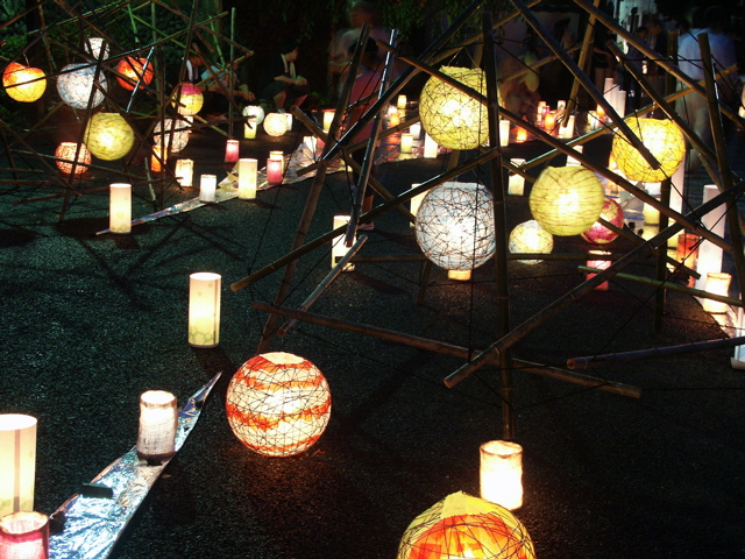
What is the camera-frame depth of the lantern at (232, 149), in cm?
1099.5
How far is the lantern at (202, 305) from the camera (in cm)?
495.2
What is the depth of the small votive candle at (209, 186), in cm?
873.1
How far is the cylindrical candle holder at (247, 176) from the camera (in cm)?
889.2
